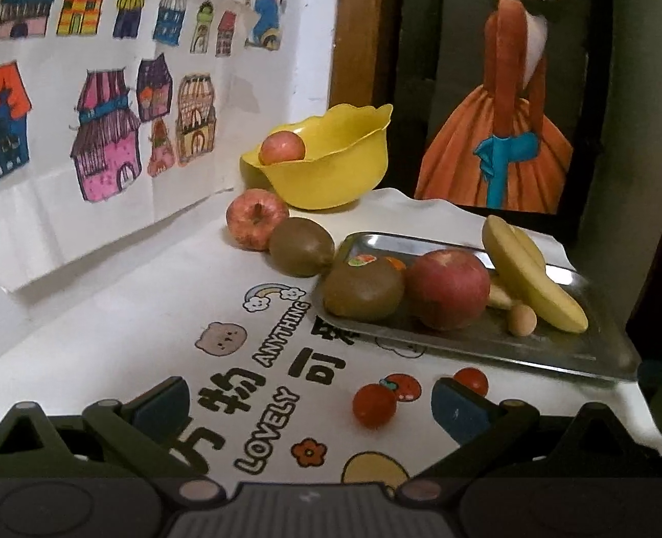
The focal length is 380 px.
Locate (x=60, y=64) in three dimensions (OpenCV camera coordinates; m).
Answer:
(-0.191, -0.152, 0.192)

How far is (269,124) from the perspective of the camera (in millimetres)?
582

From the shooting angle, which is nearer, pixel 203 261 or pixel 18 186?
pixel 18 186

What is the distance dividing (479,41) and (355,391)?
3.099ft

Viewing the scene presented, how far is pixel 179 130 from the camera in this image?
0.359m

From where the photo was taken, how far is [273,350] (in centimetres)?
25.2

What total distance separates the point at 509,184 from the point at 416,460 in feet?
3.377

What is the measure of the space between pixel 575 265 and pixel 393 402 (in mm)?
1640

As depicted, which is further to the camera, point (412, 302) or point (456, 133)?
point (456, 133)

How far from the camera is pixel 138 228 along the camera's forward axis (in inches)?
12.63

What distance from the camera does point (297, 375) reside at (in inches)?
9.15

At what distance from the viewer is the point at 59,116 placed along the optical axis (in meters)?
0.208

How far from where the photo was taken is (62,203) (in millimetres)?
231

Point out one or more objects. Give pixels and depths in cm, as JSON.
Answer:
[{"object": "small beige ball", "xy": [523, 320], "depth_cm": 28.5}, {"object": "red apple", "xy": [448, 289], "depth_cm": 26.9}, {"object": "kiwi", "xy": [364, 288], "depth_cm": 27.3}, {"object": "tomato", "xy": [375, 405], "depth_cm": 19.4}, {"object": "printed cloth", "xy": [113, 343], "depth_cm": 22.9}]

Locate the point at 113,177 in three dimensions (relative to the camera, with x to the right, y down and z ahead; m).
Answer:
(-0.185, -0.081, 0.281)

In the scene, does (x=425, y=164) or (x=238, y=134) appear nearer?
(x=238, y=134)

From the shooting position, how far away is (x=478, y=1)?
0.737 meters

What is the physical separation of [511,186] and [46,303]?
1.129 metres
